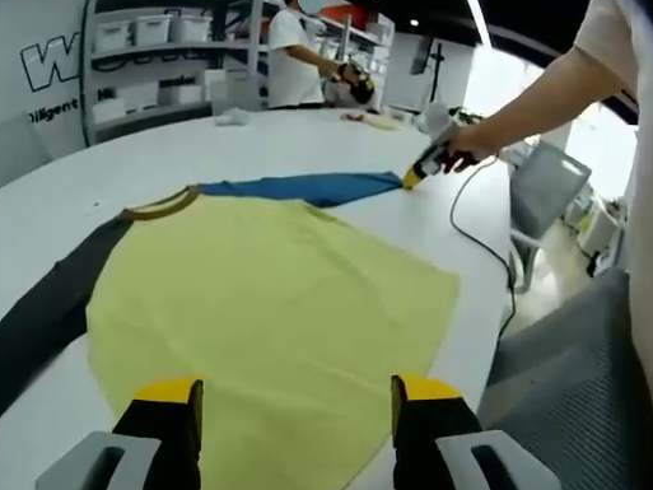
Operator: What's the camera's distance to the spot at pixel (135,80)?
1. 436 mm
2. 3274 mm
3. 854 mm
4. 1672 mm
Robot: 4
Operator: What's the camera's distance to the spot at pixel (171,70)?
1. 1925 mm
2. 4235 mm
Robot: 1
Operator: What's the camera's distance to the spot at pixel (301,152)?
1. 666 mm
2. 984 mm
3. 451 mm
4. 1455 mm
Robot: 1
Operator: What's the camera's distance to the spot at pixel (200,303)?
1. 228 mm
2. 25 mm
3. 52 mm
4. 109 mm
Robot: 1
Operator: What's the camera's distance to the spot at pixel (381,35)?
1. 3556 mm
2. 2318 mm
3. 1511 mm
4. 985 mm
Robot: 1
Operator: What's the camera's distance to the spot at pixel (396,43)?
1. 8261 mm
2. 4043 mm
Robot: 2
